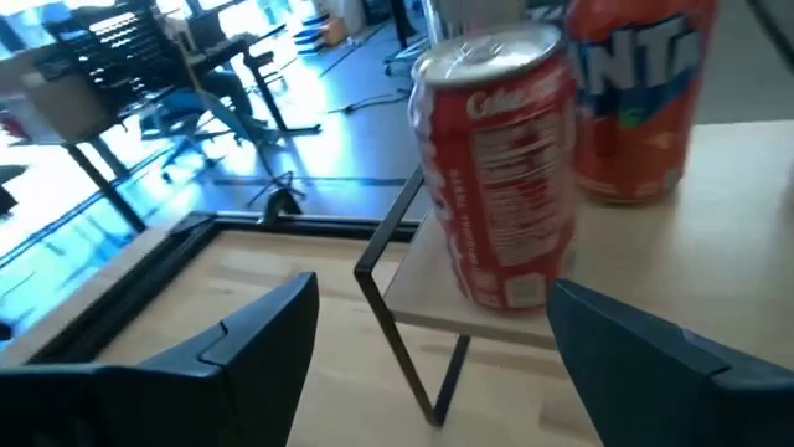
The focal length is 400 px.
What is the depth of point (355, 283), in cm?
47.5
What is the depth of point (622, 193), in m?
0.237
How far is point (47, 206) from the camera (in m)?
2.762
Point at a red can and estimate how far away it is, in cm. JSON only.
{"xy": [494, 88], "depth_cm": 14.1}
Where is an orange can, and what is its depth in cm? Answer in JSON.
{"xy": [638, 41], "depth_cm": 18.3}
